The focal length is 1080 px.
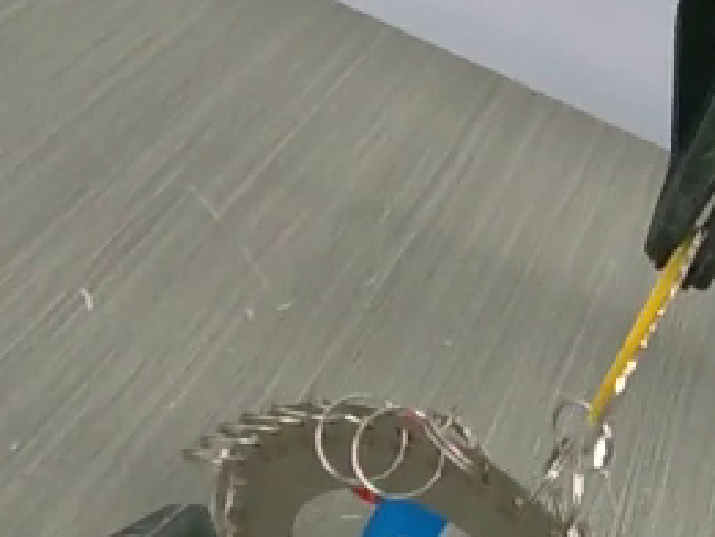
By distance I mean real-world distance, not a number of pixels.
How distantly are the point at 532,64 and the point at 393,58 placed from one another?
12.0 centimetres

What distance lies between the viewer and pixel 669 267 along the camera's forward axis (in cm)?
21.9

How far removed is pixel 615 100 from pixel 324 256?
0.31 meters

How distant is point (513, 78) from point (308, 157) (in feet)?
0.76

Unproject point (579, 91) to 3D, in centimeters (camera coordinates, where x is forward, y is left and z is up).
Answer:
(78.2, -16.1, 12.7)

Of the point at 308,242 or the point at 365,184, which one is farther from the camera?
the point at 365,184

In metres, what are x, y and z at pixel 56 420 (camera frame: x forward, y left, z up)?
(0.463, 0.123, -0.064)

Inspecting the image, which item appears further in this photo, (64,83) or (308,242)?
(64,83)

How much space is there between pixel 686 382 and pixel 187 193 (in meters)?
0.28

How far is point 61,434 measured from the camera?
1.502 feet

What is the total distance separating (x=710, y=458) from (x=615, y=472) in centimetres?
5.6

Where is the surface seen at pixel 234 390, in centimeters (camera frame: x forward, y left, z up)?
(49.1, 5.4, -5.5)

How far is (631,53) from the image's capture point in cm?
75.1

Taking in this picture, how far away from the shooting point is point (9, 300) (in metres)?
0.51

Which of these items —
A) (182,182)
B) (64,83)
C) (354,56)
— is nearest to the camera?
(182,182)

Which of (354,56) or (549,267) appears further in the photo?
(354,56)

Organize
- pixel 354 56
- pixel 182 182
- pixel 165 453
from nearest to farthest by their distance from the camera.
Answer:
pixel 165 453, pixel 182 182, pixel 354 56

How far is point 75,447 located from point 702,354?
324 millimetres

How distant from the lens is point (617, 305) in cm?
58.4

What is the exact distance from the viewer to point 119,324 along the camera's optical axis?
509 millimetres

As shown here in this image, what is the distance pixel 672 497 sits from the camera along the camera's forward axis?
1.601ft

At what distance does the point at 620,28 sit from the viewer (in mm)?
745

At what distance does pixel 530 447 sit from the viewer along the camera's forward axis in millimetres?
497
